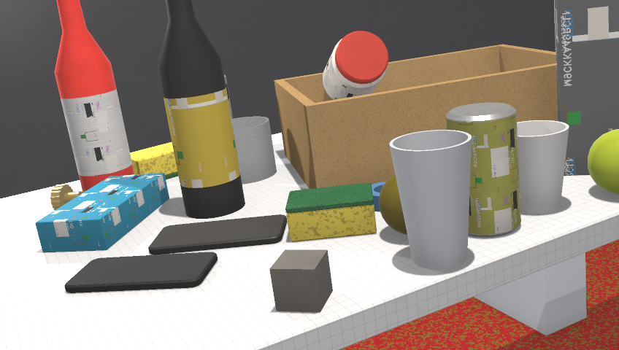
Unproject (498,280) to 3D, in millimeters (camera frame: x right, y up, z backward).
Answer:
(173, -97, -617)

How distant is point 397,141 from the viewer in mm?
615

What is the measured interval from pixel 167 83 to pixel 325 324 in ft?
1.240

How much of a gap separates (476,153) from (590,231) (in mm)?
145

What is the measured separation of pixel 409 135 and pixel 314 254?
14.6 centimetres

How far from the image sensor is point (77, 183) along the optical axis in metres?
1.071

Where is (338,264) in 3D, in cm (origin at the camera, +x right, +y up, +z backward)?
(2.8, -8.5, -64.3)

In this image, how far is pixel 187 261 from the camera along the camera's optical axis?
2.222ft

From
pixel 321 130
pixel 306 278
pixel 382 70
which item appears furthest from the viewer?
pixel 382 70

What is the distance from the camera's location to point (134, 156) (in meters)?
1.019

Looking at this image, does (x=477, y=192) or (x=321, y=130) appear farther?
(x=321, y=130)

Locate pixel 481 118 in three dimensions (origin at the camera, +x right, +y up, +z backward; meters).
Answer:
(0.159, 0.052, -0.623)

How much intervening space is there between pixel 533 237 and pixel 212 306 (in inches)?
12.18

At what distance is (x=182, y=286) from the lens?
63.5cm

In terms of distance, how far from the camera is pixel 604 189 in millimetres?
716

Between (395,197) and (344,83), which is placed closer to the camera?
(395,197)

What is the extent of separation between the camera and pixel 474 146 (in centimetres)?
63.1

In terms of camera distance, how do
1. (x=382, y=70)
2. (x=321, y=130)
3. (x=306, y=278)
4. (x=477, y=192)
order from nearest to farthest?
(x=306, y=278)
(x=477, y=192)
(x=321, y=130)
(x=382, y=70)

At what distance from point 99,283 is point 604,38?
0.595 metres

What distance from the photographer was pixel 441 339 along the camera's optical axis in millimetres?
2189

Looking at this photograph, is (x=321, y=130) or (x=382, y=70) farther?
(x=382, y=70)

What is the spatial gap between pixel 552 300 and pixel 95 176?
5.316 feet

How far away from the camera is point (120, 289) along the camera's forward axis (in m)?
0.647
